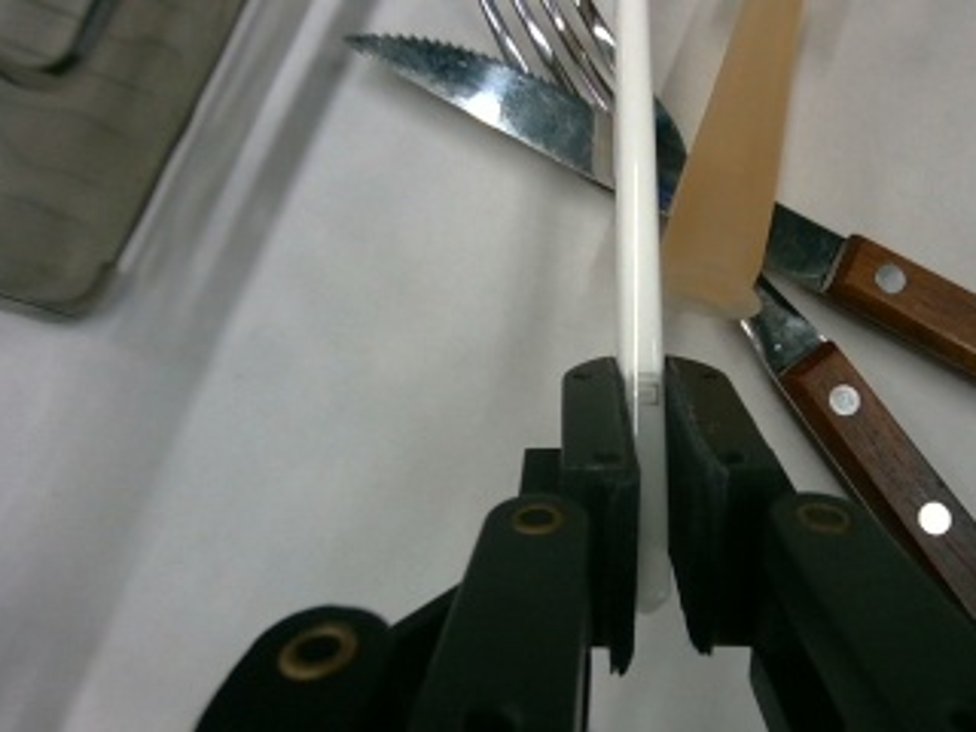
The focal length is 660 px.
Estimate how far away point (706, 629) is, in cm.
7.4
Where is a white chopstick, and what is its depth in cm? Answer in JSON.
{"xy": [642, 355], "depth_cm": 9.2}
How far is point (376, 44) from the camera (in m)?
0.13
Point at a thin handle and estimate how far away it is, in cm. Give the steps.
Position in the image: (718, 230)
Endpoints: (693, 147), (777, 160)
Size in the image = sqrt((777 - 693)**2 + (160 - 147)**2) = 85 px
Actual size ~ 1.6 cm
Depth = focal length * actual size / size in the image = 660 * 1.6 / 85 = 12.4 cm
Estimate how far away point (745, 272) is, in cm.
11.7
